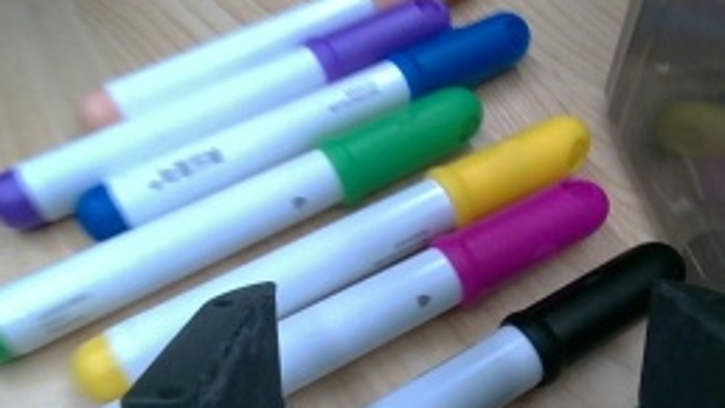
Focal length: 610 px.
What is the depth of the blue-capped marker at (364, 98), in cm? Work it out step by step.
True span: about 13.3 cm
Edges: (81, 217), (527, 30)
Apparent span = sqrt((527 - 81)^2 + (217 - 30)^2) = 484 px
Depth = focal length * true span / apparent span = 610 * 13.3 / 484 = 16.8 cm
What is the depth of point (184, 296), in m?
0.130
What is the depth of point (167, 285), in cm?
14.6
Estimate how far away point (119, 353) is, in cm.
12.2
